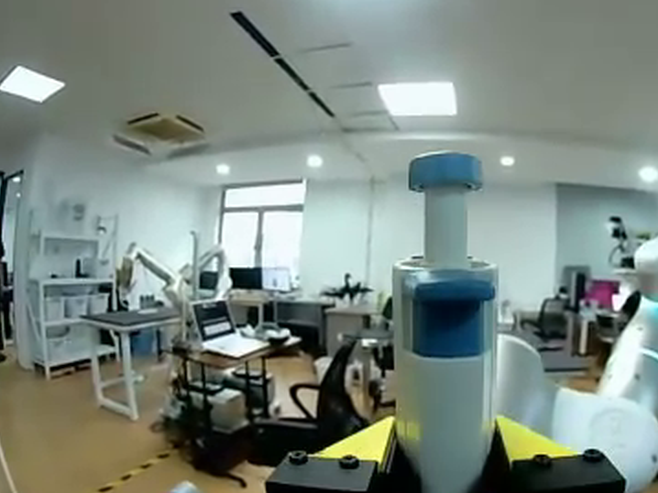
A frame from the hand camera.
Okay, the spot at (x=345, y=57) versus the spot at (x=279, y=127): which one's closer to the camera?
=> The spot at (x=345, y=57)
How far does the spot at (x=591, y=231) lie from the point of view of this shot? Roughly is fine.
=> 4.5 m
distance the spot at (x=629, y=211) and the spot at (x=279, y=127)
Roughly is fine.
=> 4.8 m
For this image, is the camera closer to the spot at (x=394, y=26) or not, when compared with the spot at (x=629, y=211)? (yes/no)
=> Yes
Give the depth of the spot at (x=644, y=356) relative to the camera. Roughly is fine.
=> 0.3 m
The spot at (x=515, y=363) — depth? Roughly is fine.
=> 0.3 m
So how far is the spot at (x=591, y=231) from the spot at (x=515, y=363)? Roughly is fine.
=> 5.5 m
